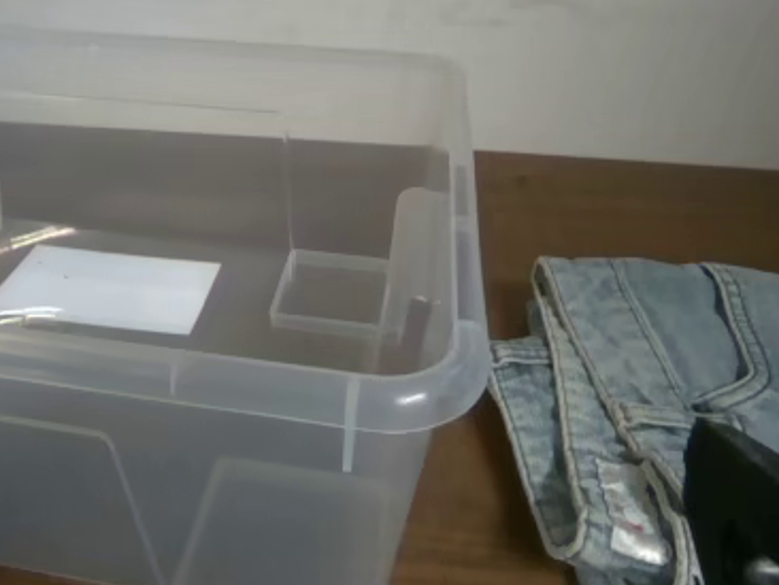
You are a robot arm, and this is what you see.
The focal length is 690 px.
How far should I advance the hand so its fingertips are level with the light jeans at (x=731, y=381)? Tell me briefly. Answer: Approx. 19 cm.
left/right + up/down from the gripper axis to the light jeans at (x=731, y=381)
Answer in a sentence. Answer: It's 20 cm to the right and 13 cm down in the gripper's frame.
